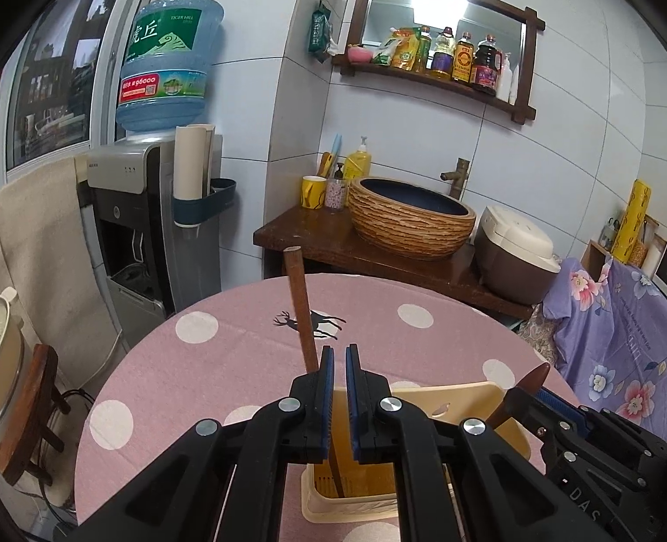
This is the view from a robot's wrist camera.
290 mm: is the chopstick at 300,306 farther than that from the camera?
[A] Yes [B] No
[B] No
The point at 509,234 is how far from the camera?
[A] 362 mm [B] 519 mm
[B] 519 mm
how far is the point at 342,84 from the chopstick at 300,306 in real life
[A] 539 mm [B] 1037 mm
[B] 1037 mm
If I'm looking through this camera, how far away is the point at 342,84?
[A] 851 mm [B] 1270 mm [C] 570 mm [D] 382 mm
[A] 851 mm
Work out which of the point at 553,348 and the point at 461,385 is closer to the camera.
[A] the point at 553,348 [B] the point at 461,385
[B] the point at 461,385
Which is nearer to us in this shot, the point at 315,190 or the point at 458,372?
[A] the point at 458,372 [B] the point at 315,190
[A] the point at 458,372
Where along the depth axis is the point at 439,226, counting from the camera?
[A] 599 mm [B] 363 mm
[A] 599 mm
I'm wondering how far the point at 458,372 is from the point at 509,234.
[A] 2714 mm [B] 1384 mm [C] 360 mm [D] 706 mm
[C] 360 mm
